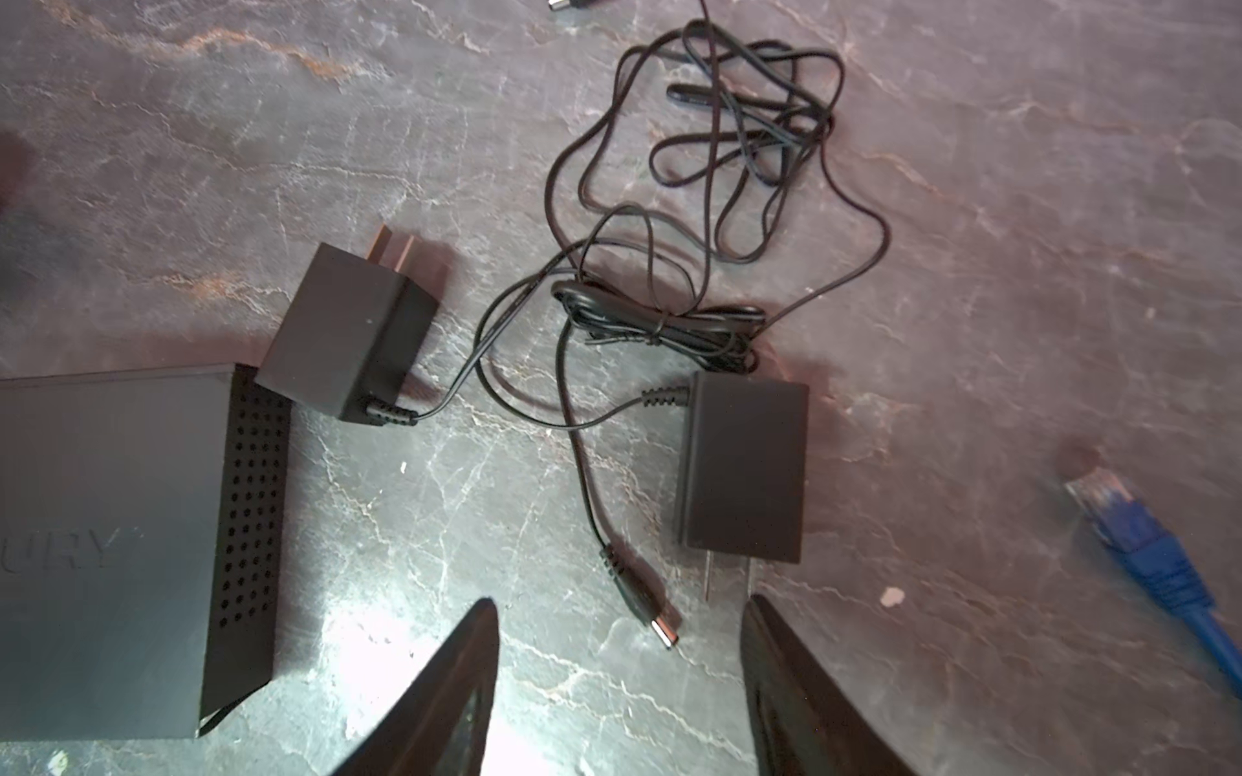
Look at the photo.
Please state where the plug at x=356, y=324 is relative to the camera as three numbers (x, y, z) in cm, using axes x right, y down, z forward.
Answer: -8.4, -1.6, 14.2
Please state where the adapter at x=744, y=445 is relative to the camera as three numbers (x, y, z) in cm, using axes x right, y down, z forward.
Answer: 3.9, 1.9, 12.9
